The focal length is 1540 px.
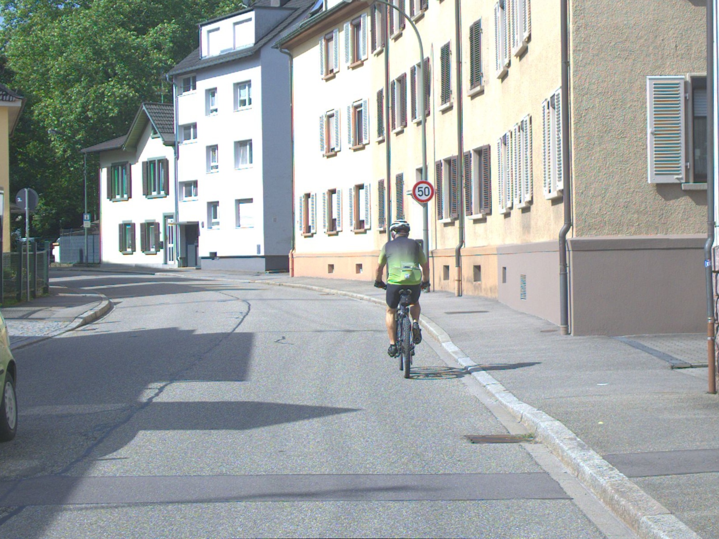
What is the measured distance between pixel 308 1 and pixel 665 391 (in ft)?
209

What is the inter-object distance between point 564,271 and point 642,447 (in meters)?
14.2

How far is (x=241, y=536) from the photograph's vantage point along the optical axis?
26.2 feet

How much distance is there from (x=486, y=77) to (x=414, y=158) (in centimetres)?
1009

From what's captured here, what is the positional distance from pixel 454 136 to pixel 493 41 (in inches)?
209

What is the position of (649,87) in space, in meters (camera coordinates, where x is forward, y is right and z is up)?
(22.08, 4.15, 2.59)

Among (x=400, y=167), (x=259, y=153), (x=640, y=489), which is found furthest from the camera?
(x=259, y=153)

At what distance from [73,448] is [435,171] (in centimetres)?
3220

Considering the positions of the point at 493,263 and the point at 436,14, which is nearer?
the point at 493,263

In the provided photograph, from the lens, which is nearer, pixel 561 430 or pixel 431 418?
pixel 561 430

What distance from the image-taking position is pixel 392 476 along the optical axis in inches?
395

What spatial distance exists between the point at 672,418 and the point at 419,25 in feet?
110

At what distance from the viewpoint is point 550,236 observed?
26.8m

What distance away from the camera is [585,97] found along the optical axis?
22.1 metres

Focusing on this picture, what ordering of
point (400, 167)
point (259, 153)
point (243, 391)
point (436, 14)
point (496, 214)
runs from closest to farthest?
point (243, 391) → point (496, 214) → point (436, 14) → point (400, 167) → point (259, 153)

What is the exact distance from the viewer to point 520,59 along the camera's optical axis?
3066 cm

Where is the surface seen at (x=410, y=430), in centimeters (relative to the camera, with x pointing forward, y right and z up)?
(1252, 42, -130)

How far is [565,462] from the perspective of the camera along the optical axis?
10.6m

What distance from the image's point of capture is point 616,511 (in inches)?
341

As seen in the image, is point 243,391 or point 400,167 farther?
point 400,167

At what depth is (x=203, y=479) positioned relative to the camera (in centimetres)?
996

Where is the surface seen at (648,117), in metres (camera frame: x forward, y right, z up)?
(22.09, 4.14, 2.16)

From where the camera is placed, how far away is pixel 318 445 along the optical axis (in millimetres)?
11501
